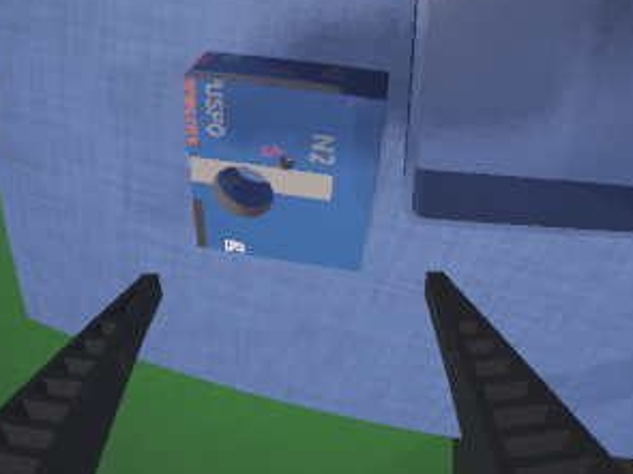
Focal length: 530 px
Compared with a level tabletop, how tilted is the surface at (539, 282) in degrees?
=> about 0 degrees
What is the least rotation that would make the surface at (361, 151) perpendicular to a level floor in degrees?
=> about 90 degrees
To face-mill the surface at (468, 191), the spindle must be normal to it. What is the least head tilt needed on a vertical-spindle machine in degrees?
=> about 90 degrees
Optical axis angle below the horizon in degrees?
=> about 48 degrees
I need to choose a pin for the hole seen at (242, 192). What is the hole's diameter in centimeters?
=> about 3 cm
